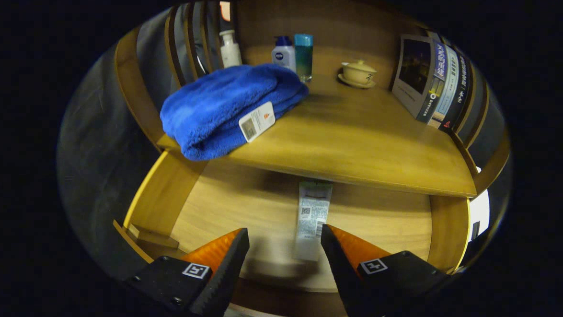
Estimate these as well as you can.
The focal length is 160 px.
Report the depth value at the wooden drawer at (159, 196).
7.6 inches
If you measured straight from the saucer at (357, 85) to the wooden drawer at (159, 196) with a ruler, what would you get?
19.4 inches
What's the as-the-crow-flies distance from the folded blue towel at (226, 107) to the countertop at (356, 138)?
6.5 inches
